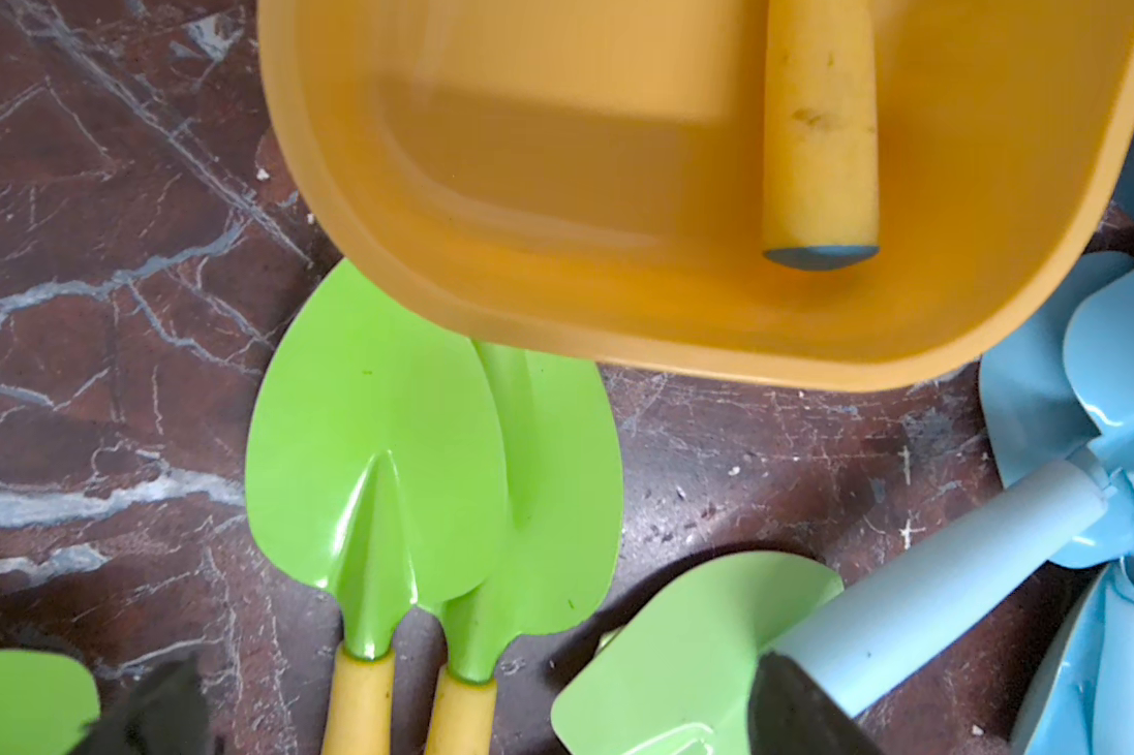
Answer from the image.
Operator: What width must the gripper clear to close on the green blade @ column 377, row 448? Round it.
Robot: 8 centimetres.
